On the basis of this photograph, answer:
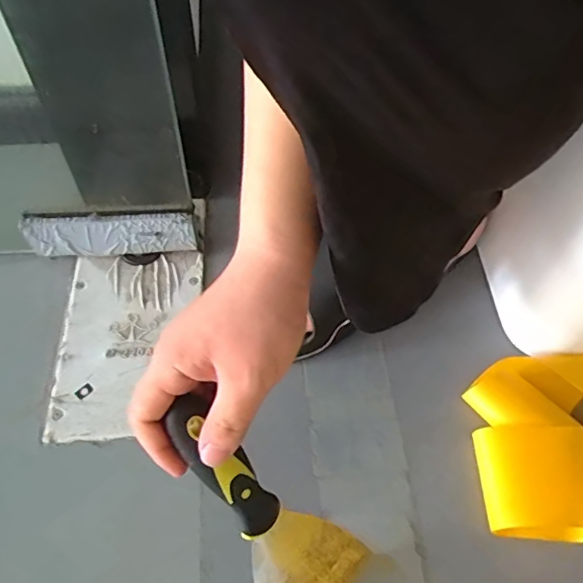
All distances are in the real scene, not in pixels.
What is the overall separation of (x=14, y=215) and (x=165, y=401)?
530 millimetres

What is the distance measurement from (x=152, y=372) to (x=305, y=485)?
0.194 metres

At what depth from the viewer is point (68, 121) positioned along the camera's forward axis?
47.7 centimetres

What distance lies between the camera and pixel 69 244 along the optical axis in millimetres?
501

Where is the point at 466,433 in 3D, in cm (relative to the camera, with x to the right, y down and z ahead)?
(14.7, 11.9, 43.3)

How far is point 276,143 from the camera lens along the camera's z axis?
0.304 metres

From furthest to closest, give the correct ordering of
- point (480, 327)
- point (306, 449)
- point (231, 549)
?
1. point (480, 327)
2. point (306, 449)
3. point (231, 549)

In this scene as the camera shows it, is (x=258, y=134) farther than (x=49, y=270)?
No

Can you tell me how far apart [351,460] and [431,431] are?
7.2cm

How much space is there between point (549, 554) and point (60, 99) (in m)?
0.539

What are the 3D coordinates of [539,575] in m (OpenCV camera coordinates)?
(0.185, 0.212, 0.385)

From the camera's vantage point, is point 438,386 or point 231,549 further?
point 438,386

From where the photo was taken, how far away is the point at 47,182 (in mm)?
656

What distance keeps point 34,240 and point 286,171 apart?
1.018 ft

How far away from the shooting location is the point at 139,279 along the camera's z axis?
0.509 m

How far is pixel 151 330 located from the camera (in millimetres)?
479

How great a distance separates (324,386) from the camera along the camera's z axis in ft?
1.543

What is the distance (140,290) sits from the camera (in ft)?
1.650

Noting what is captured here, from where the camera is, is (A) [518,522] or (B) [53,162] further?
(B) [53,162]

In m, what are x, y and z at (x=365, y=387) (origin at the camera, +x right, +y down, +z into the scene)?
(0.067, 0.087, 0.466)

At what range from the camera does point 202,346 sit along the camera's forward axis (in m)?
0.282

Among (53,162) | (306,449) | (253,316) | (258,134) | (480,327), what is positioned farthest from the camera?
(53,162)

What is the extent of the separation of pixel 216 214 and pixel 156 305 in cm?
12.4
